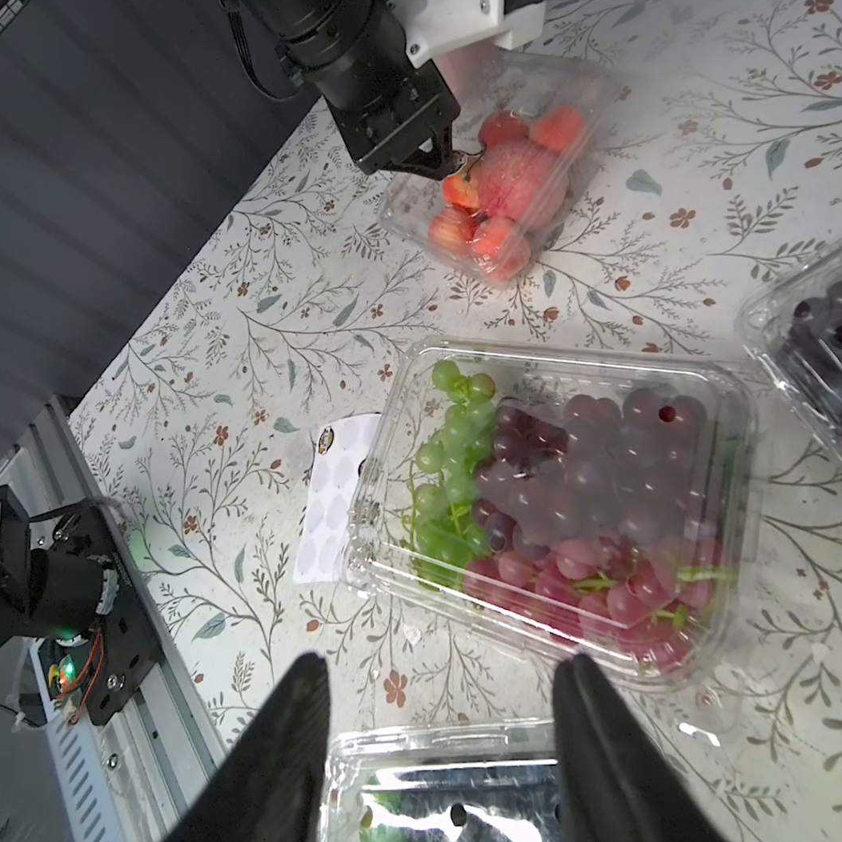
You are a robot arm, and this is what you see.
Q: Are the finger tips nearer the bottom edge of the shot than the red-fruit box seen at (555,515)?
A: Yes.
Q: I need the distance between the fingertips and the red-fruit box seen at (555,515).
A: About 18.6 centimeters.
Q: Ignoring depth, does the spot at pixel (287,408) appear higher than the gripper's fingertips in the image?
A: Yes.
